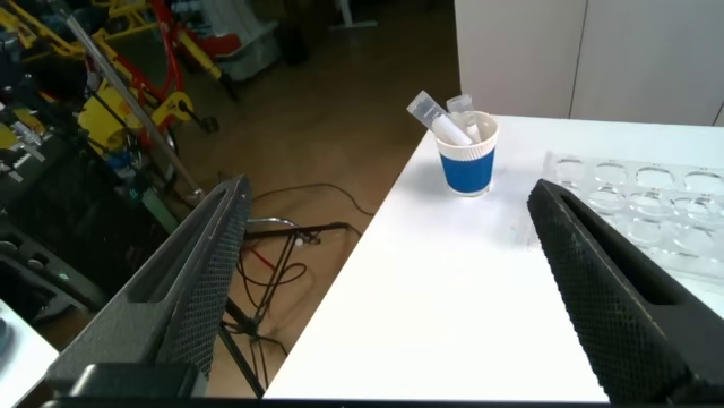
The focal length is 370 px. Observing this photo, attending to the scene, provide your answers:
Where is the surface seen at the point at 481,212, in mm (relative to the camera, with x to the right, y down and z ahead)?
(163, 12, 474)

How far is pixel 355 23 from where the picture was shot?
340.9 centimetres

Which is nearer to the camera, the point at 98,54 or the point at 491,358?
the point at 491,358

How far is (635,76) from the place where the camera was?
3.780ft

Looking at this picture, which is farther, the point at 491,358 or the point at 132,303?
the point at 491,358

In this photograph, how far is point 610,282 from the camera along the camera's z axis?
0.080m

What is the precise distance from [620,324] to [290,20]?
357.8 centimetres

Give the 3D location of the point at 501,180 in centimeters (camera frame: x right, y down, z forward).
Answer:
(20.1, -3.1, 50.3)

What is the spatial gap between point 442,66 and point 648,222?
2304 mm

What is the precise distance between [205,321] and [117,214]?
85.4 centimetres

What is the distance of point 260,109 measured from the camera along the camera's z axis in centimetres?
273.0

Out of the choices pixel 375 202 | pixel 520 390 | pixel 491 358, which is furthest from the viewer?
pixel 375 202

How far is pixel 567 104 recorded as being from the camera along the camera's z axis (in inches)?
51.87

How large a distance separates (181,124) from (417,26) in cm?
208.3

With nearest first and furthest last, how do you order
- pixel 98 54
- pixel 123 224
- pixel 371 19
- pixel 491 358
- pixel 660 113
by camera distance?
pixel 491 358 < pixel 123 224 < pixel 98 54 < pixel 660 113 < pixel 371 19

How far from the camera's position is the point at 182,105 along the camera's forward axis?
245.7cm

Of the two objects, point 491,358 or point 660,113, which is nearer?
point 491,358

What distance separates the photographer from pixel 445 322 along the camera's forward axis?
384 millimetres

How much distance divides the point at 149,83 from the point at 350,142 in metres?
1.319

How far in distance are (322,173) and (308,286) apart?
729mm

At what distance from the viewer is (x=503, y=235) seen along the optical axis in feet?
1.439

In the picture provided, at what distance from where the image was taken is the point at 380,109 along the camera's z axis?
2.264m

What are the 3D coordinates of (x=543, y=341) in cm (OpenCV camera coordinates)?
(17.8, 13.1, 34.3)
